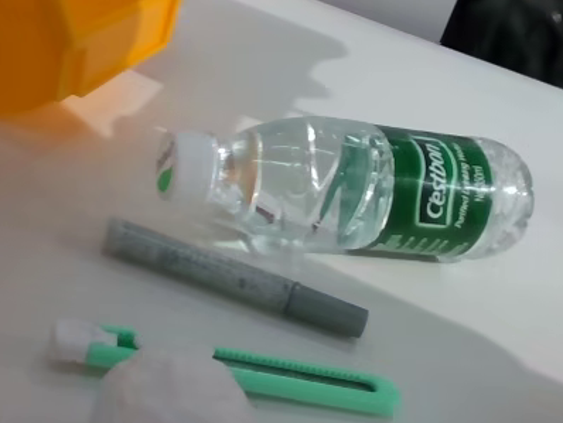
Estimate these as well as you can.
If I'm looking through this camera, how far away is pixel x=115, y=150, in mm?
around 424 mm
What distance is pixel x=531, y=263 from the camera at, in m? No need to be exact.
around 0.46 m
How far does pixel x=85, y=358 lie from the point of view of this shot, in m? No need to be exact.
around 0.28 m
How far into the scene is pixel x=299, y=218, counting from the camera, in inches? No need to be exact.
around 15 in
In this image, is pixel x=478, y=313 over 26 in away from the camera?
no
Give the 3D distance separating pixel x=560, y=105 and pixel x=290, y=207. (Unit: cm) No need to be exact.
around 42 cm
